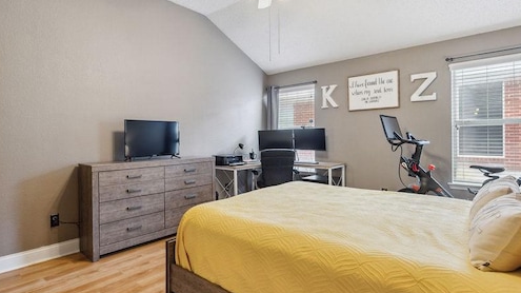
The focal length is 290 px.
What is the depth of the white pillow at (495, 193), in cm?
154.6
